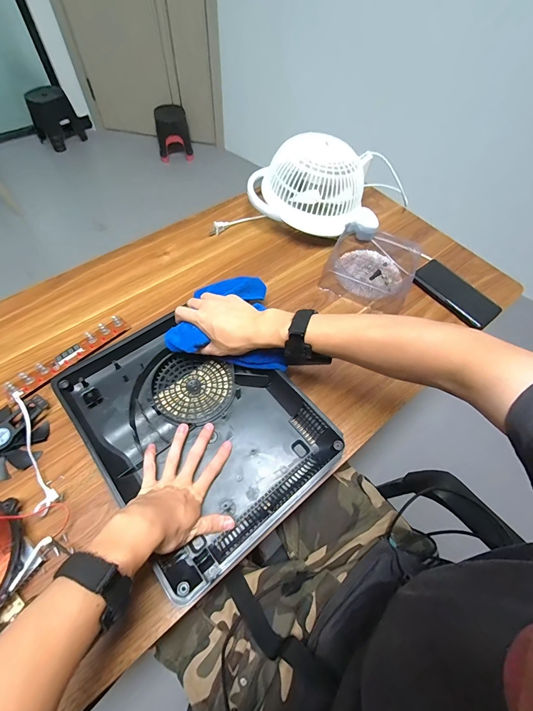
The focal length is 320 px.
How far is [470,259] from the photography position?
2.422 ft

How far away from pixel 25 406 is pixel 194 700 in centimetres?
49.4

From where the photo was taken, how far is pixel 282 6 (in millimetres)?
1212

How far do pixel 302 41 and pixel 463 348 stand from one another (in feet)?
4.880

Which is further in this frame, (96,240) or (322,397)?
(96,240)

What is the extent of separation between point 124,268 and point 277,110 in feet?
4.610

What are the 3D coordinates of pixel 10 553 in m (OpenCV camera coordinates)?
(-0.295, 0.227, 0.373)

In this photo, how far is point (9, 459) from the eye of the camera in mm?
450

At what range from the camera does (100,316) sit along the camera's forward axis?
59.0cm

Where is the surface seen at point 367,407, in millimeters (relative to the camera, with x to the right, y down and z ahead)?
(162, 84, 522)

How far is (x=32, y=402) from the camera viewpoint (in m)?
0.483

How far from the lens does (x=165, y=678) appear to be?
1.632 feet

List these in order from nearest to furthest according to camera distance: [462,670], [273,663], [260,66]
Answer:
[462,670]
[273,663]
[260,66]

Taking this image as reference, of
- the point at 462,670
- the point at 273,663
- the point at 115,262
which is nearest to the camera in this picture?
the point at 462,670

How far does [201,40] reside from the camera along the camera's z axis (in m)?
1.948

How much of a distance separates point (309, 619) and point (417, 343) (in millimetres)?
459

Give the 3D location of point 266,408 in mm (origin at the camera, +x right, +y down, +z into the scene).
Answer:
(0, 81, 495)

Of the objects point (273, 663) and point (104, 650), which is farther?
point (273, 663)

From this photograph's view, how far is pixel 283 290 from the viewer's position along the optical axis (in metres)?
0.648

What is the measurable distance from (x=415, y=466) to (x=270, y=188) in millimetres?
643

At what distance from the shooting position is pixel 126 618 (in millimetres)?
402

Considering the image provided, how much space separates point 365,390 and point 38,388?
51.6 centimetres

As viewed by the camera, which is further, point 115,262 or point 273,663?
point 115,262
